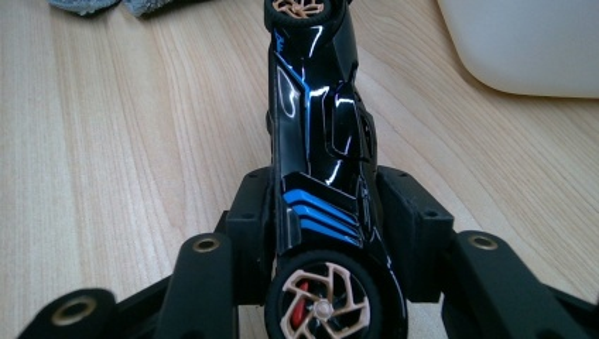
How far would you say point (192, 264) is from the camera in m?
0.062

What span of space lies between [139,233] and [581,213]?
0.199m

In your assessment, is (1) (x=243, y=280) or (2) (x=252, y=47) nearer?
(1) (x=243, y=280)

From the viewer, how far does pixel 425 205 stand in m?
0.075

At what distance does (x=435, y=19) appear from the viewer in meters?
0.206

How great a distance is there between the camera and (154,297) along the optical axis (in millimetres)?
64

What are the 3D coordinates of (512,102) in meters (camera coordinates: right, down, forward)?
(0.123, -0.039, 0.174)

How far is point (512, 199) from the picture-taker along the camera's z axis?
0.474 feet

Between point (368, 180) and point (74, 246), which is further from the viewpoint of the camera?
point (74, 246)

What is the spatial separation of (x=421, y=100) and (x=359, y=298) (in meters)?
0.135

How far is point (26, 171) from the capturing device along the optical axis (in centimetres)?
13.4

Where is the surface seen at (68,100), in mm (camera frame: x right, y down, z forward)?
(-117, -35, 154)

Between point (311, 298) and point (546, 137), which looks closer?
point (311, 298)

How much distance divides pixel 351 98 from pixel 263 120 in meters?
0.081

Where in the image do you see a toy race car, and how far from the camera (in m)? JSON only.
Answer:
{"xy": [321, 163], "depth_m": 0.079}

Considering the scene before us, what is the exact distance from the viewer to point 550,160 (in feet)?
0.515

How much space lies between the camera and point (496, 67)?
6.36 inches

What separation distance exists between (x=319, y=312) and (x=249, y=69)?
142 mm
